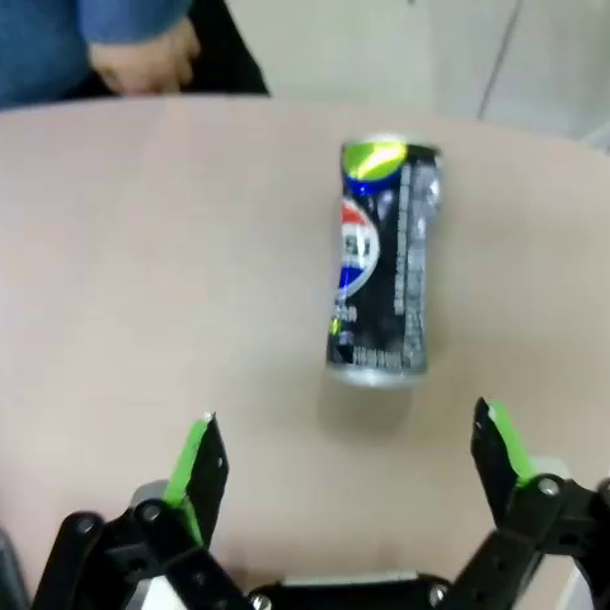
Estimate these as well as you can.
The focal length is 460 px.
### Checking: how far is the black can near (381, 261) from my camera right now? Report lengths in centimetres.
21.1 centimetres.

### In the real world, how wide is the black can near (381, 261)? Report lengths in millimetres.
41 millimetres.

